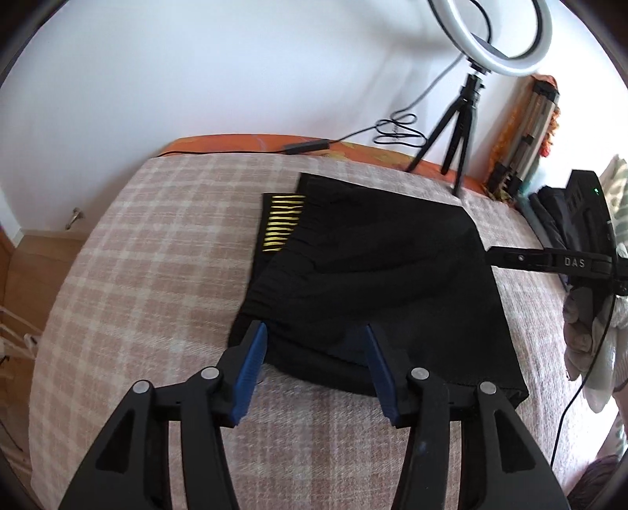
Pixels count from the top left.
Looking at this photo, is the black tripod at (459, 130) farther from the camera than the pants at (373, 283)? yes
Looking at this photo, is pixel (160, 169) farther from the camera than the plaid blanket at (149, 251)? yes
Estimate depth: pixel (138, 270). 0.187 m
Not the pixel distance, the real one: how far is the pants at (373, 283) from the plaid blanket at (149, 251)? 0.215 m
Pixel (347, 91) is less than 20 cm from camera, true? no
